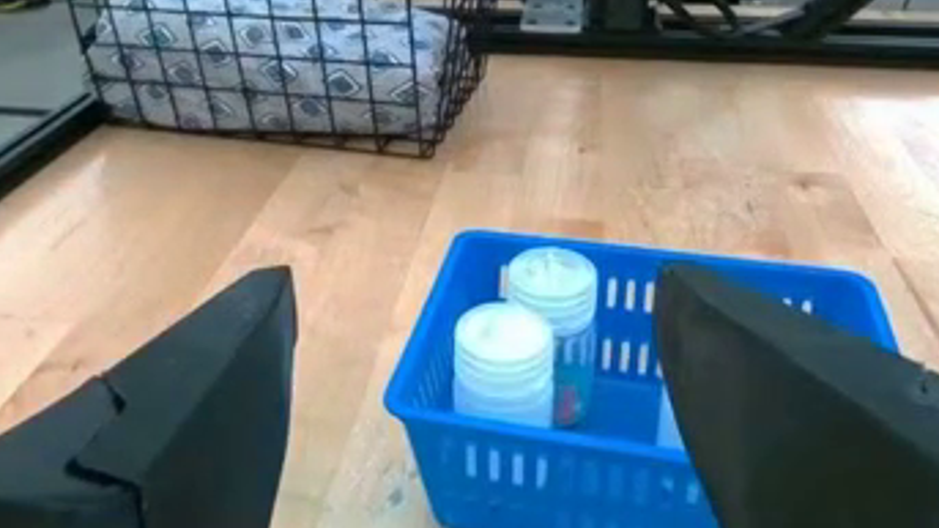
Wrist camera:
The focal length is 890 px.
In your own frame, how far and which ways do you need to move to touch the basket at column 587, row 493 in mm? Reply in plain English.
Answer:
To bring the fingertips to the basket at column 587, row 493, the gripper must move 45 millimetres right, 129 millimetres down and 110 millimetres forward.
